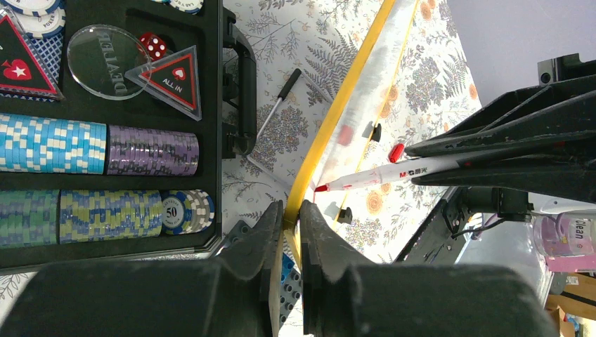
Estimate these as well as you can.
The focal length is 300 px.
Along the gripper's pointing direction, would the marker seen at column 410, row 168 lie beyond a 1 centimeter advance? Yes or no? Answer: Yes
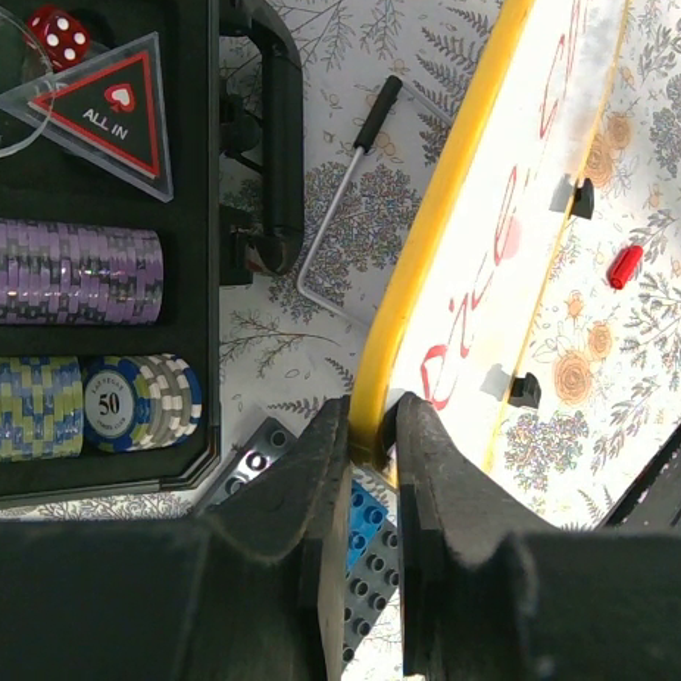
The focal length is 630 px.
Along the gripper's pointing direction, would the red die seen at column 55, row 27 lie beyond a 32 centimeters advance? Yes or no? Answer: No
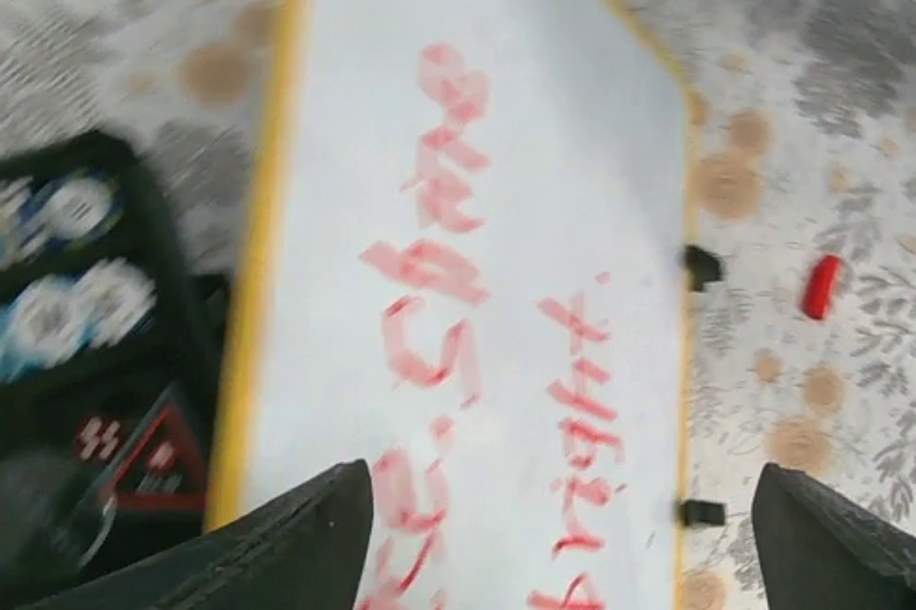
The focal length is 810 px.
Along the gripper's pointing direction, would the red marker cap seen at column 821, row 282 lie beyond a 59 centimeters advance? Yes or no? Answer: No
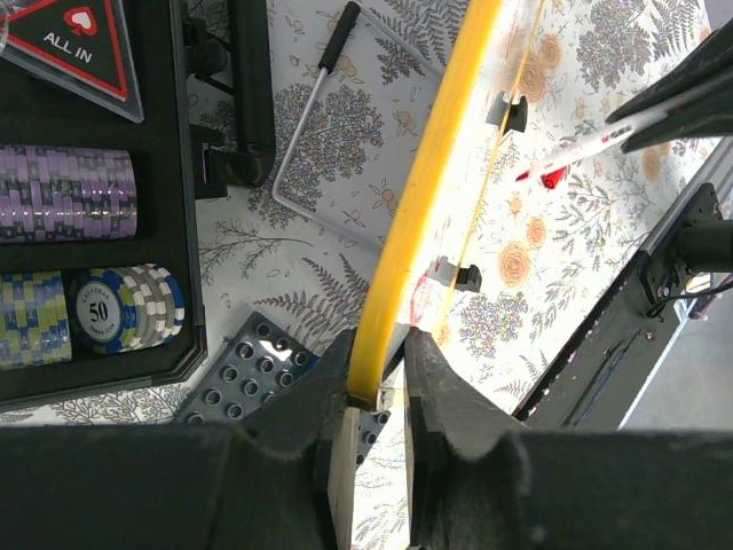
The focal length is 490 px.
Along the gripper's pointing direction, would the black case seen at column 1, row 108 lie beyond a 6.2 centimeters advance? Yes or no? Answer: Yes
